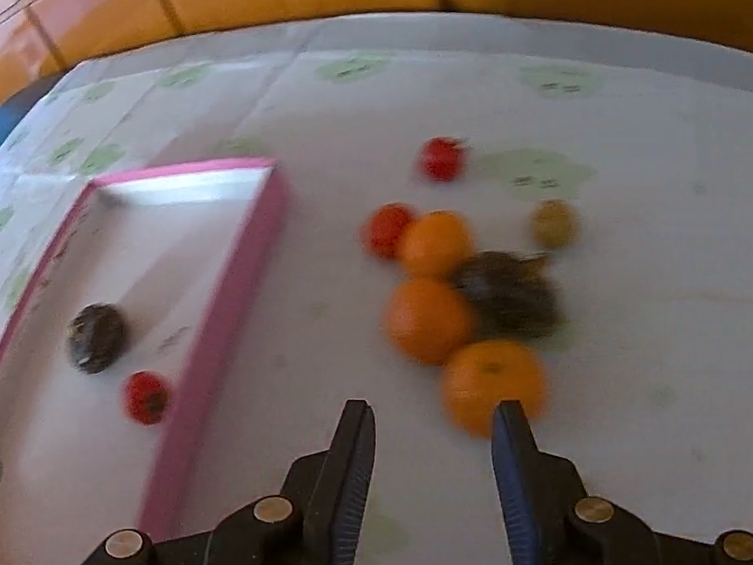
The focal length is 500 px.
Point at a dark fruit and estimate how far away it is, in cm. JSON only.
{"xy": [512, 296], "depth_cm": 20.3}
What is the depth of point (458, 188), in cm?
28.6
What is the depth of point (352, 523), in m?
0.084
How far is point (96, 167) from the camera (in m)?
0.387
